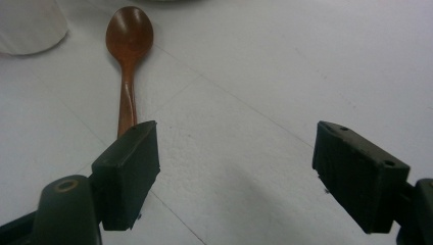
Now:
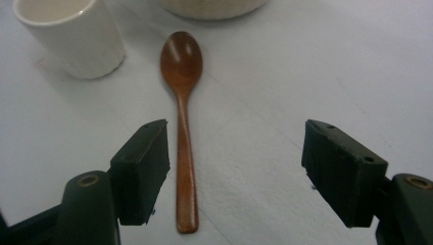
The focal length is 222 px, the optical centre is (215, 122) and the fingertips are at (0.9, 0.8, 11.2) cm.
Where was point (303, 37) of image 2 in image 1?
[260, 15]
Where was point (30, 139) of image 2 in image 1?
out of view
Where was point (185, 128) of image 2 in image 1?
[130, 98]
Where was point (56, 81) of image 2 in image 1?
out of view
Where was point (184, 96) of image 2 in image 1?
[131, 68]
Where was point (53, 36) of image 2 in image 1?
out of view
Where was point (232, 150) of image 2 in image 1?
[184, 119]
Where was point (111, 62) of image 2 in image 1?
[50, 38]
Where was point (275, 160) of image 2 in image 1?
[233, 127]
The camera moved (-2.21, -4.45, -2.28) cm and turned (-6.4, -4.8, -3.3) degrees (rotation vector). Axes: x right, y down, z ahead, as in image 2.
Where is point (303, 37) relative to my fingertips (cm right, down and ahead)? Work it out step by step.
Match in image 1: (260, 15)
Lens distortion: small
Without the rotation = (260, 15) rotated by (6.4, 4.8, 3.3) degrees = (291, -17)
Shift in y = -17 - 37 = -54 px
Pixels from centre = -17 - 122 = -139 px
Depth = (focal length × move down - pixels from centre × move ahead) / shift = (222 × (-4.45) - (-139) × (-2.28)) / (-54) = (-987.9 - 316.92) / (-54) = -1304.82 / (-54) = 24.2 cm
Right of the camera ≈ 9.6 cm
Down from the camera ≈ -9.4 cm
Offset = (right, down, depth) - fingertips = (9.6, -9.4, 24.2) - (0.9, 0.8, 11.2) = (8.7, -10.2, 13.0) cm
Between the fingers? no
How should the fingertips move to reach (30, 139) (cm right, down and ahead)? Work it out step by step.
Match in image 1: out of view, so can't triangulate
Depth by eye ≈ 19.2 cm
Right of the camera ≈ -16.2 cm
Down from the camera ≈ 1.4 cm
Offset = (right, down, depth) - fingertips = (-16.2, 1.4, 19.2) - (0.9, 0.8, 11.2) = (-17.1, 0.6, 8.0) cm
Between the fingers? no
